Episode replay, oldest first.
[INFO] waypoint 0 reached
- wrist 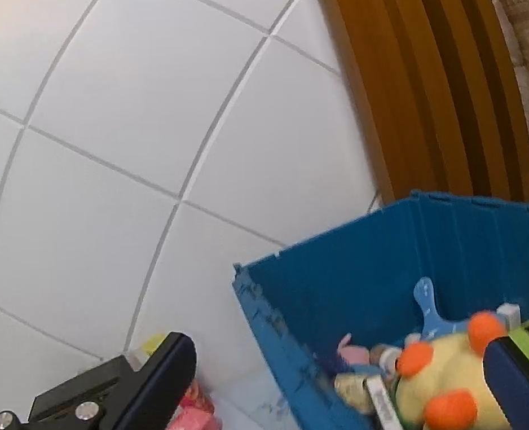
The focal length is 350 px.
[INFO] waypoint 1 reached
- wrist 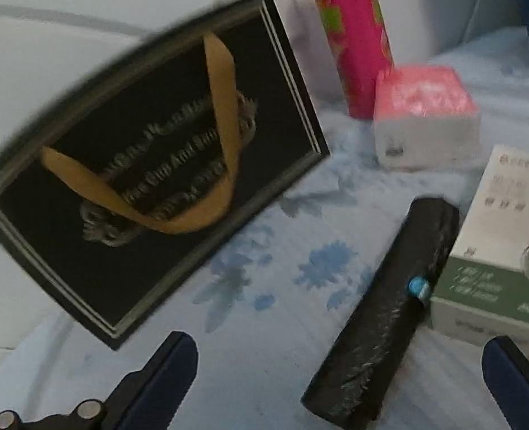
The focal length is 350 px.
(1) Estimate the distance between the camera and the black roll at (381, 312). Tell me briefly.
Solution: The depth is 16.3 centimeters.
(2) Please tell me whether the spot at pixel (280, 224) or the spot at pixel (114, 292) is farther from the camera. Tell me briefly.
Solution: Looks like the spot at pixel (280, 224).
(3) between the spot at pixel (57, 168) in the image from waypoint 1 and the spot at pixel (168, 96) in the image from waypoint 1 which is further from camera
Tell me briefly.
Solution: the spot at pixel (168, 96) in the image from waypoint 1
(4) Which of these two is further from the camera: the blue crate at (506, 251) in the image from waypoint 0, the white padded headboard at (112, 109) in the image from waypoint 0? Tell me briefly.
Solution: That's the white padded headboard.
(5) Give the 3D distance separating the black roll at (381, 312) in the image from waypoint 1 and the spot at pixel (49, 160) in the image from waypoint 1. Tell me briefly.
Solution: Around 22.0 centimeters, point to point.
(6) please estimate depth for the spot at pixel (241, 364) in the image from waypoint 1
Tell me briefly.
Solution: It's roughly 20.6 centimeters from the lens.
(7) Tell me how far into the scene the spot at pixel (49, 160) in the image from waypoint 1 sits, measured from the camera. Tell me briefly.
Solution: It's 19.2 centimeters away.
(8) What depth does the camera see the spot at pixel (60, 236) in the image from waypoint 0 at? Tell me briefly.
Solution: It's about 67.4 centimeters away.
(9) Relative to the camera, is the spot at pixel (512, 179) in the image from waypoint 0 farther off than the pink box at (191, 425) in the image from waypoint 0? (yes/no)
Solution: yes
